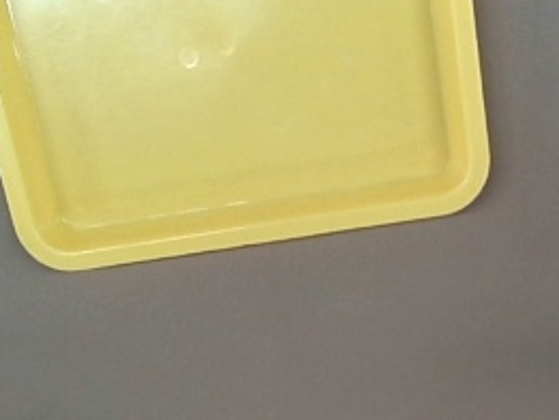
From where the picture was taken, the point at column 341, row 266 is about 61cm away.
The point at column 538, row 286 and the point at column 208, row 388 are 26cm apart.
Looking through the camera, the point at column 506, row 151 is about 58cm away.
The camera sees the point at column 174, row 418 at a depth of 65cm.
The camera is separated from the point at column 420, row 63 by 58cm.
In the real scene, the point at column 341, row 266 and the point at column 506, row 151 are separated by 15cm, point to point.
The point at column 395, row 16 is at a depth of 58cm.
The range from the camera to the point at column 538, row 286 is 60cm.
